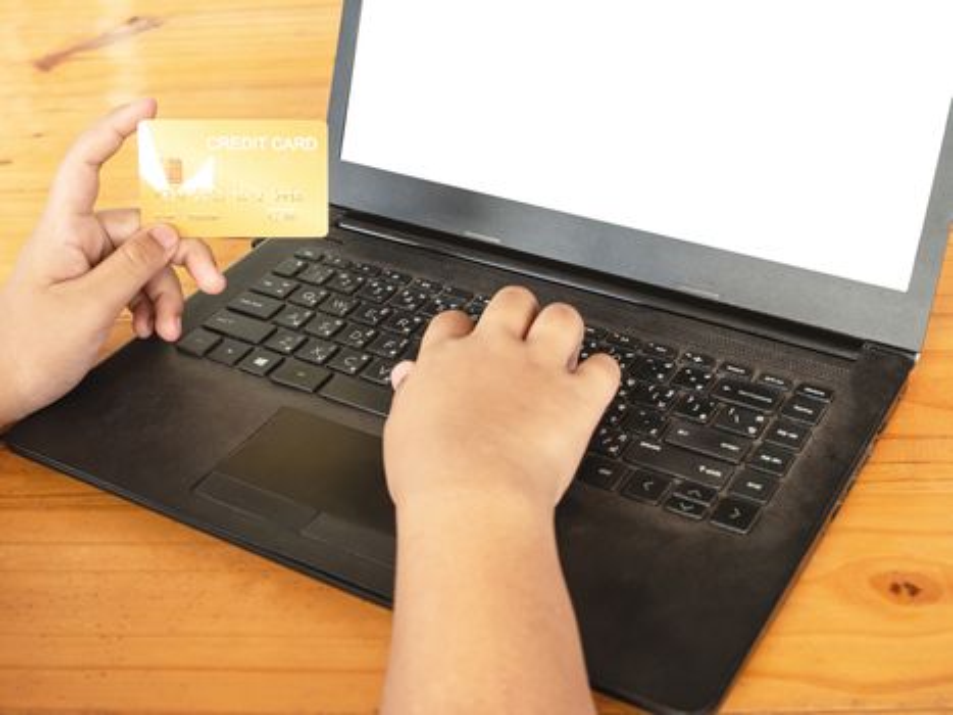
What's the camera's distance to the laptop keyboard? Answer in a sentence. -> From the lens, the laptop keyboard is about 0.770 metres away.
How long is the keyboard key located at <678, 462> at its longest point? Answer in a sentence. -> Measured end to end, the keyboard key located at <678, 462> is approximately 0.044 metres.
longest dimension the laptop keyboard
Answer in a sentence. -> The object referred to as the laptop keyboard is roughly 0.253 metres long.
